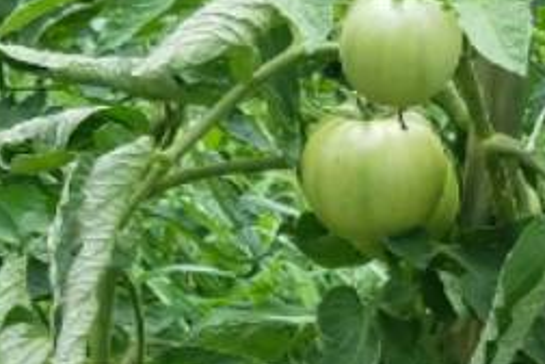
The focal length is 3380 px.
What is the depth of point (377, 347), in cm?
164.5
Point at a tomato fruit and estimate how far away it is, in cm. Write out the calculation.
Position in the image: (375, 176)
Edge pixels: (303, 185), (448, 167)
Apparent size = sqrt((448 - 303)**2 + (185 - 167)**2) = 146 px
Physical size ~ 6.7 cm
Distance from the camera = focal length * physical size / apparent size = 3380 * 6.7 / 146 = 155.1 cm
